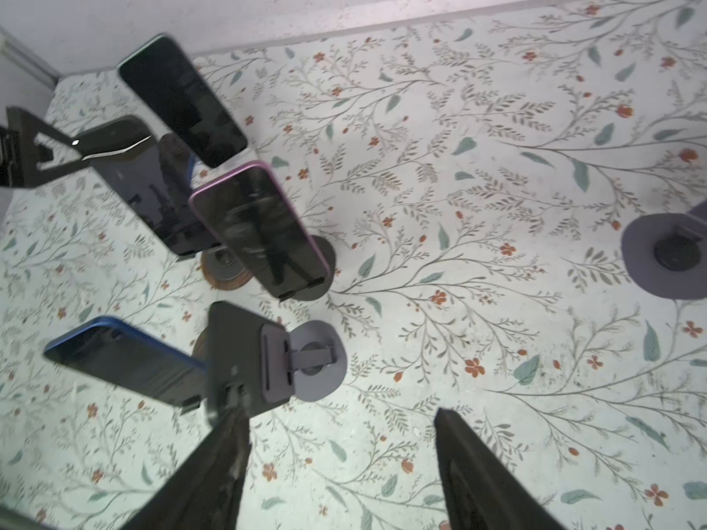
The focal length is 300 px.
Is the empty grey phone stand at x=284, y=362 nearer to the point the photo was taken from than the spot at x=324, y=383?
yes

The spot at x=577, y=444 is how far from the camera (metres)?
about 0.29 m

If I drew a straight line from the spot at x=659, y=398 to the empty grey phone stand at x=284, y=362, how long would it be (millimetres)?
about 341 mm

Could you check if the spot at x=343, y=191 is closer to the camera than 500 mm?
yes

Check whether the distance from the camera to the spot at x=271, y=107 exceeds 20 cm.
yes

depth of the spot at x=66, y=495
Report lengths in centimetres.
about 38 cm

